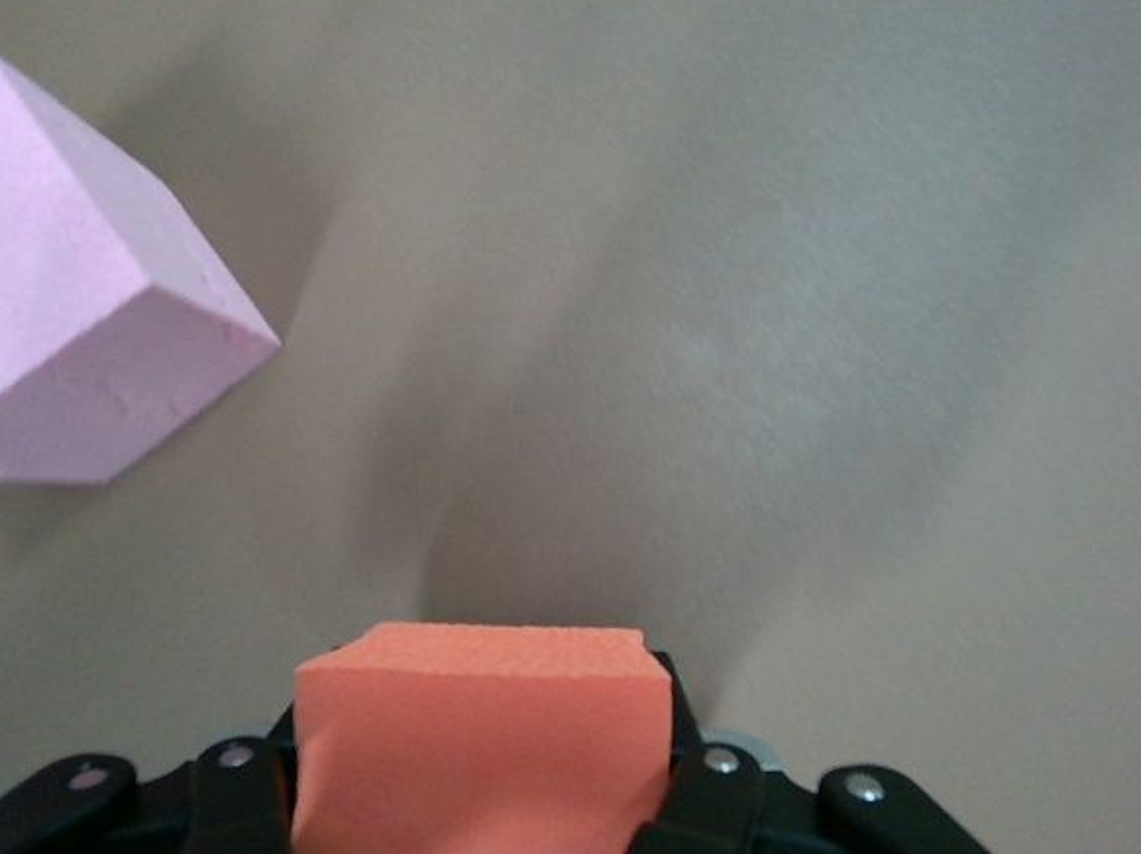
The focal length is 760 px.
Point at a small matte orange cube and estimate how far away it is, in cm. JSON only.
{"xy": [480, 745], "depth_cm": 11.8}
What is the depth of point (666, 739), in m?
0.119
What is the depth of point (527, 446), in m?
0.195
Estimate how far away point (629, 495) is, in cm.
19.2
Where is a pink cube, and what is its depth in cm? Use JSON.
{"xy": [63, 289], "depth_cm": 14.2}
